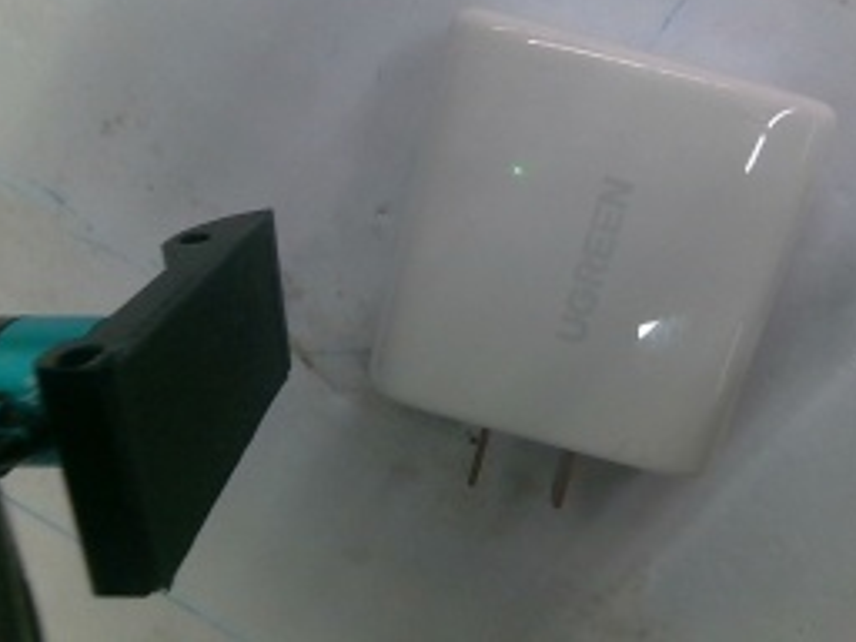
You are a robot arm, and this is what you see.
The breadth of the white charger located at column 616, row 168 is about 44 millimetres.
